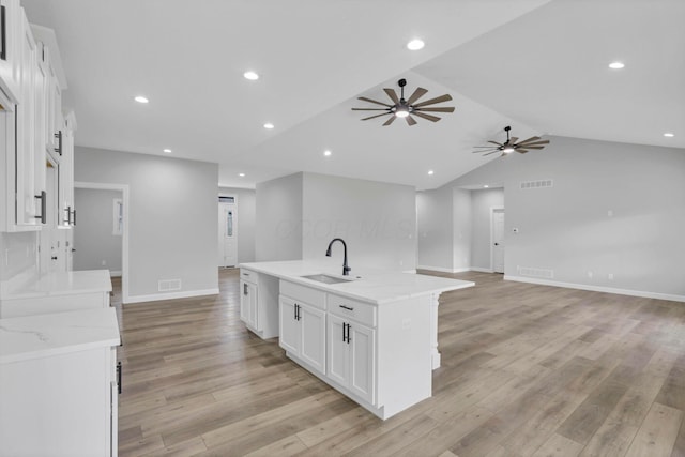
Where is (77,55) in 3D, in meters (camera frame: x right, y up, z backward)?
(-1.99, 1.30, -2.52)

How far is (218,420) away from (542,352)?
3.34 meters

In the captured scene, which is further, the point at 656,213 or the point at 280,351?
the point at 656,213

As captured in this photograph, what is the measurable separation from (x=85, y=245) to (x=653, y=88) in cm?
1092

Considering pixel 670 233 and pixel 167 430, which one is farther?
pixel 670 233

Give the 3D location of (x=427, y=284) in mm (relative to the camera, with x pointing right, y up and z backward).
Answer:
(704, -461, -2779)

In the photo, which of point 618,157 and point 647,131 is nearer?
point 647,131

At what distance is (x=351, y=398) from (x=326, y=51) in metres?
2.66

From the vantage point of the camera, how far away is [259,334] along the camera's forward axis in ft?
13.1

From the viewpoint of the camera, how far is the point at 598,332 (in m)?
4.41

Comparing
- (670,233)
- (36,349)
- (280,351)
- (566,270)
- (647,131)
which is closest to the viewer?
(36,349)

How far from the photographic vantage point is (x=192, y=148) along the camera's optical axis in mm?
5430

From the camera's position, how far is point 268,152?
645cm

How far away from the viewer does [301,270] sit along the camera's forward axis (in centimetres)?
367

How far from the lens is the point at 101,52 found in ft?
8.20

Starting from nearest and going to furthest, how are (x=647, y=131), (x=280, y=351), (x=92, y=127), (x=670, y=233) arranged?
(x=280, y=351), (x=92, y=127), (x=647, y=131), (x=670, y=233)

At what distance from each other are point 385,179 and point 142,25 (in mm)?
7220

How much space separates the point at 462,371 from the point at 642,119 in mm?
4395

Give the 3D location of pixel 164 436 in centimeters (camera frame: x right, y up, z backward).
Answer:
(-116, -136, -219)

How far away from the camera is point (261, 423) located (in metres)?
2.34

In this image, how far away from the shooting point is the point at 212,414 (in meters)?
2.44

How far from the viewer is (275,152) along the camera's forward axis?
6.50 metres

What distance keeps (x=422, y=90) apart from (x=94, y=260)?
29.0ft
